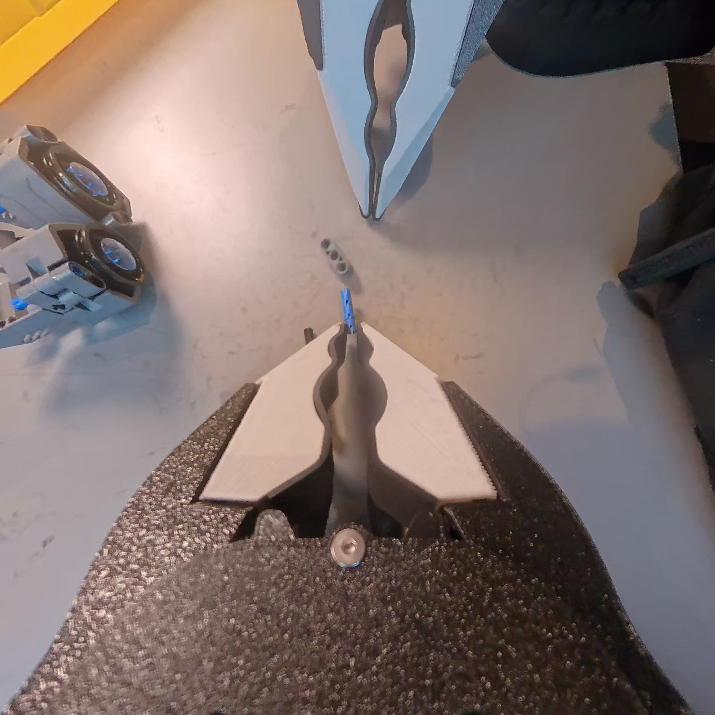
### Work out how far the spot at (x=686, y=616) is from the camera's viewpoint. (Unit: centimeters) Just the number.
13

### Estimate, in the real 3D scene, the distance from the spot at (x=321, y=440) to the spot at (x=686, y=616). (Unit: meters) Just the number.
0.19

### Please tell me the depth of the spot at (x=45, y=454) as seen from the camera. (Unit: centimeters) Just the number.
14

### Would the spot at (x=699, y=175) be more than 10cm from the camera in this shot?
Yes.

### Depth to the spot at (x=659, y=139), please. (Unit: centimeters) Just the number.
19

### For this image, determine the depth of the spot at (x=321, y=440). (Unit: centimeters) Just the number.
8

